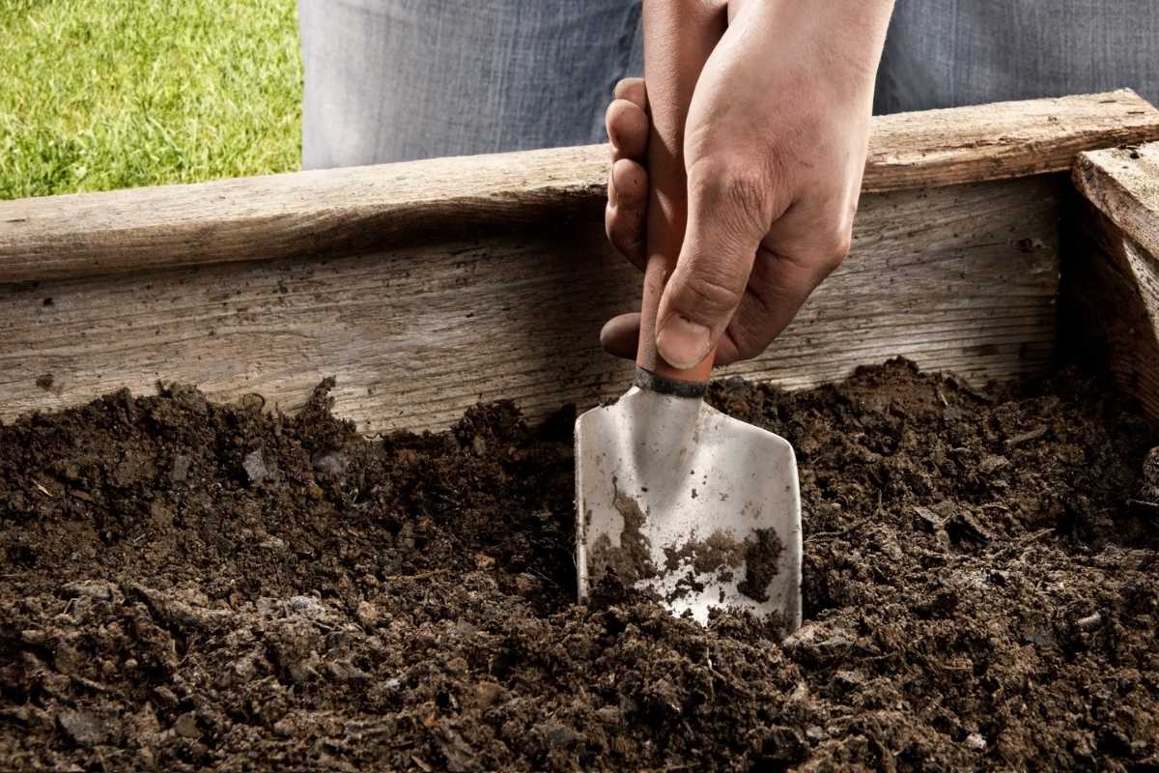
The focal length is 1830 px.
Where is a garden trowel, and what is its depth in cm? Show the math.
Location: (673, 443)
Endpoints: (673, 4), (701, 620)
Size in pixels = sqrt((701 - 673)^2 + (620 - 4)^2) = 617 px
Actual size ≈ 21.5 cm
Depth = focal length * actual size / size in pixels = 1830 * 21.5 / 617 = 63.8 cm
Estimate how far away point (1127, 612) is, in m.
0.601
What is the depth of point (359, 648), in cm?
58.4
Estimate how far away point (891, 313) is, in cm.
73.5
